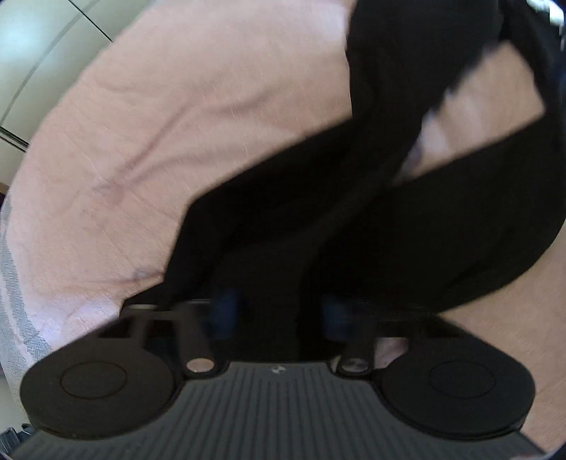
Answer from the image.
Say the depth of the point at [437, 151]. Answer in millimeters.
Roughly 180 mm from the viewpoint.
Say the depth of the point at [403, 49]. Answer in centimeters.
Looks like 19.8 cm.
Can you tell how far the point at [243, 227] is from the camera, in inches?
8.0 in or so.
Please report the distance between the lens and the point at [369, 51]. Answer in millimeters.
Looks like 209 mm.
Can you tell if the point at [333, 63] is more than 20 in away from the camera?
no
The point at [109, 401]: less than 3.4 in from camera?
yes
